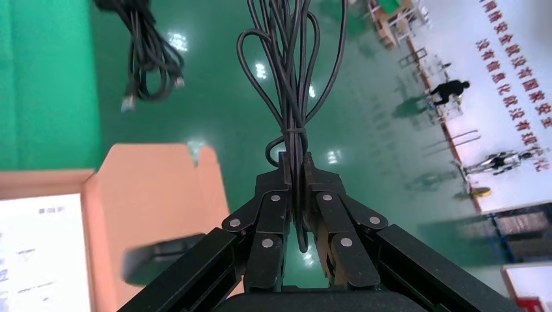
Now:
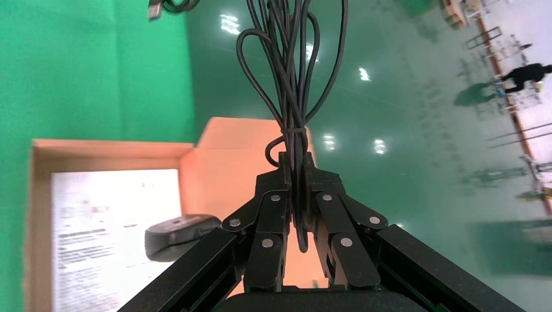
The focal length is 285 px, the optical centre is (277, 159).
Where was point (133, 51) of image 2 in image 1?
[33, 84]
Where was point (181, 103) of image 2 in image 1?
[87, 132]
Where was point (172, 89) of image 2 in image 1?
[77, 119]
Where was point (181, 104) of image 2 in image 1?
[87, 132]
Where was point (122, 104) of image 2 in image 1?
[20, 136]
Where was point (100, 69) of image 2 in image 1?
out of view
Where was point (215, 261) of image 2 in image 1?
on the gripper
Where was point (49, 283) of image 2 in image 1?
out of view
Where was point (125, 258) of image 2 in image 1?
[18, 283]
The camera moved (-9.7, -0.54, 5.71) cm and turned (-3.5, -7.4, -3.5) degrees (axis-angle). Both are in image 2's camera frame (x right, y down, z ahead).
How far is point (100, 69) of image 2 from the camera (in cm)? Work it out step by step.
In image 1: out of view, so can't triangulate
Estimated depth ~ 37.1 cm
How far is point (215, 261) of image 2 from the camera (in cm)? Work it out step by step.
In image 1: it moves with the camera, so can't triangulate
Estimated depth ~ 8.6 cm
